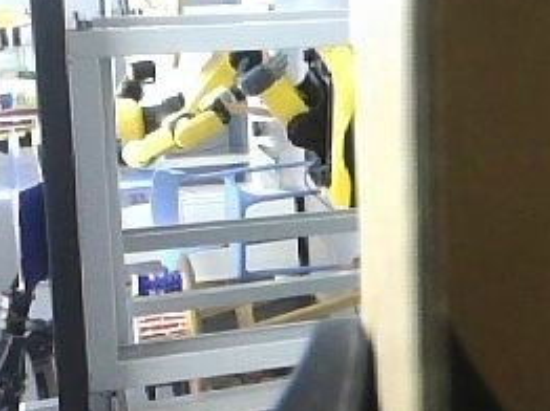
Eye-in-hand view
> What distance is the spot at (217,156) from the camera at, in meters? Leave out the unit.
4.79
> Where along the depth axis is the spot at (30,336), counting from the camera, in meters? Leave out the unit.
2.59
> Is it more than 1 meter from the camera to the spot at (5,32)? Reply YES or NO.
YES.
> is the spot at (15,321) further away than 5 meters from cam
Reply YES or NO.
NO.
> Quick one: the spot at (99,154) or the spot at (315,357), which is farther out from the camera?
spot at (99,154)
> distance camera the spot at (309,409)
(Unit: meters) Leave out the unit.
0.10
